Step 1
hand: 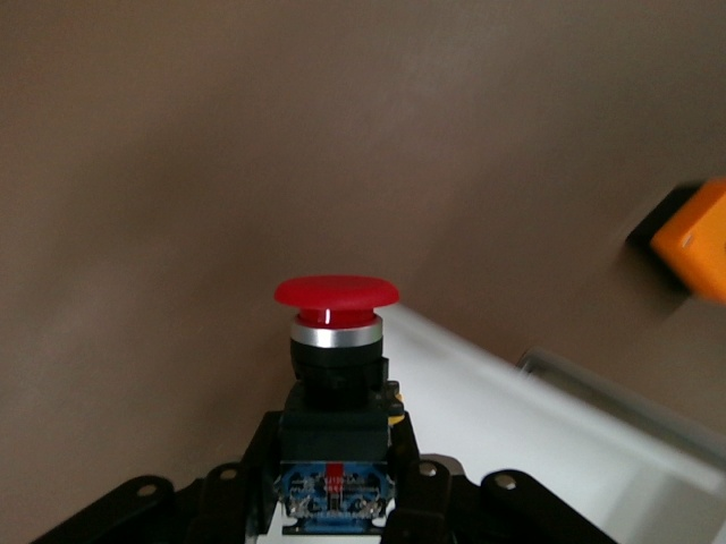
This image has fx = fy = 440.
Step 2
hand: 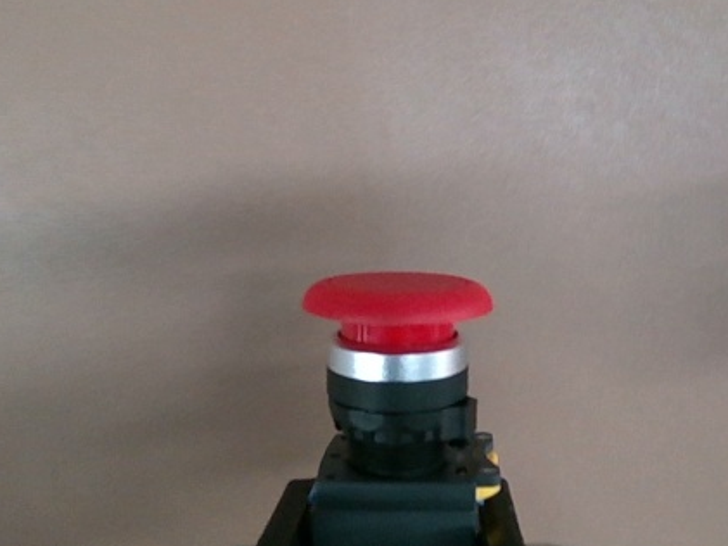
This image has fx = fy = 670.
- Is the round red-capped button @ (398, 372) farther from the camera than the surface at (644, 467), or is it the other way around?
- The surface at (644, 467)
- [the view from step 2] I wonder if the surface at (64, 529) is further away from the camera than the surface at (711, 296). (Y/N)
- Y
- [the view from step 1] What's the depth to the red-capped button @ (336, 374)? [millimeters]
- Approx. 132 mm
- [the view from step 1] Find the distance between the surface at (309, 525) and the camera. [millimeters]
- Approx. 133 mm
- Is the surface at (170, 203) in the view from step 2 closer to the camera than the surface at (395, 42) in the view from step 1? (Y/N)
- Y
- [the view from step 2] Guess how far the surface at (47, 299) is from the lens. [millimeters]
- Approx. 302 mm
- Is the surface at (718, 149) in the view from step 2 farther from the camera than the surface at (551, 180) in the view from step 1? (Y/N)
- N
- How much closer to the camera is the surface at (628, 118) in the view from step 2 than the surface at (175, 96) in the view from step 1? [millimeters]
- 92 mm
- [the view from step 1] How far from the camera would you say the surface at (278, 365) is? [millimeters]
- Approx. 393 mm
